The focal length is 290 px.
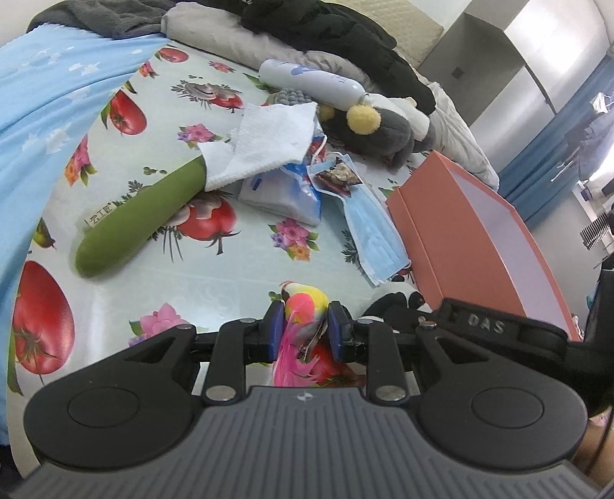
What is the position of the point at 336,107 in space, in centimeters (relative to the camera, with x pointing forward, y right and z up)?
(45.4, 5.1, 23.2)

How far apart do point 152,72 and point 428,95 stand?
2.126ft

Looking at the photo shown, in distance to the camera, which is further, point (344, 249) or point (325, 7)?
point (325, 7)

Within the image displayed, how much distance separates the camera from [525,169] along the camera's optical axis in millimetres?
1956

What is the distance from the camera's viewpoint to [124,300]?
18.4 centimetres

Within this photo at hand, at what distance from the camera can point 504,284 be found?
9.94 inches

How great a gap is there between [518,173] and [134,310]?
282.3 centimetres

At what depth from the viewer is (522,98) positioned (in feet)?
4.98

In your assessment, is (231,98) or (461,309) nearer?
(461,309)

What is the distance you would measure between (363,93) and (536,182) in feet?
7.66

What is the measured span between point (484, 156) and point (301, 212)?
117.2 cm

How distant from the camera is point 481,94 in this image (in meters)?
1.67

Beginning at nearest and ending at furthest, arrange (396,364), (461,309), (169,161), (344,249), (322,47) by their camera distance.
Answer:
(396,364) → (461,309) → (169,161) → (344,249) → (322,47)

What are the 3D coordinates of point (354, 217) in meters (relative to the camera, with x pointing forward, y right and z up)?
(0.360, 0.060, 0.032)

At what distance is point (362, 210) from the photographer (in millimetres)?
385

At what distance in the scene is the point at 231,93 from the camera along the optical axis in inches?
17.34

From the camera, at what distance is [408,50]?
166.2 centimetres
